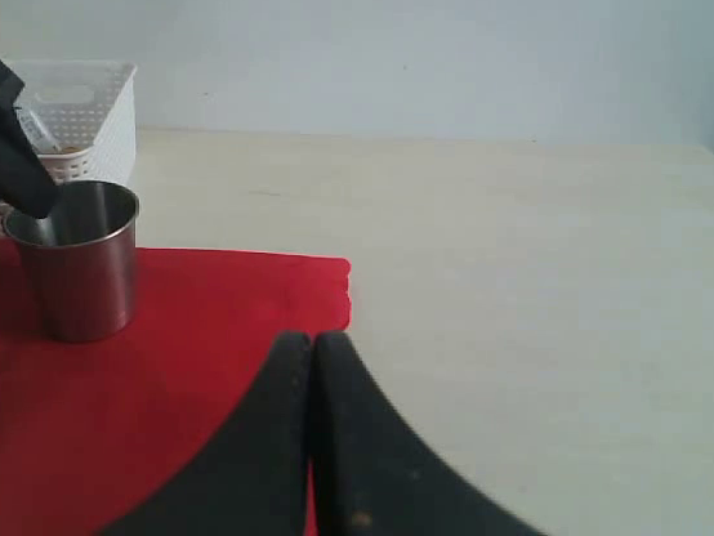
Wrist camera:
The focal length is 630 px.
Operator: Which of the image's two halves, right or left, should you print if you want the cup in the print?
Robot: left
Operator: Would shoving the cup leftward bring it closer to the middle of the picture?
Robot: no
